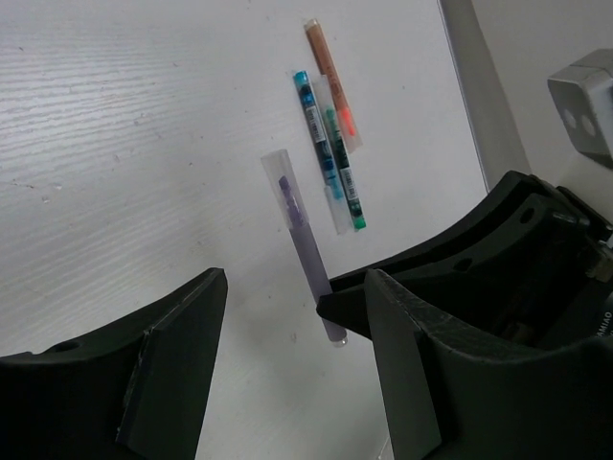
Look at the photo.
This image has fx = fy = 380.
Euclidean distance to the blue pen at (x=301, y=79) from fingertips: 0.220 m
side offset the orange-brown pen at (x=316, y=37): Right: 0.013 m
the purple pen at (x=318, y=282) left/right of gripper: Right
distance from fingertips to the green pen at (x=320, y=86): 0.236 m
